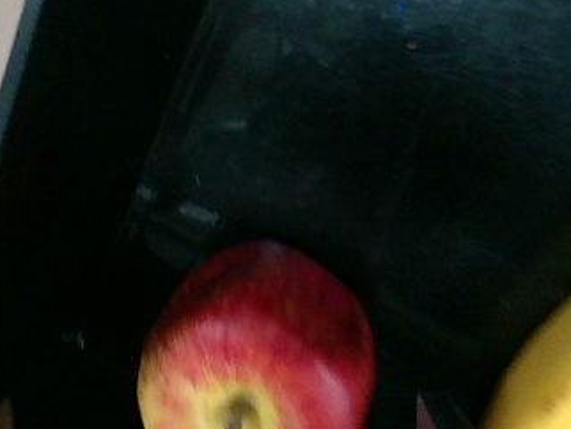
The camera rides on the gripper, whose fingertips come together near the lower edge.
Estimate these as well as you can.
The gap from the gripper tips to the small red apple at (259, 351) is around 3 cm.
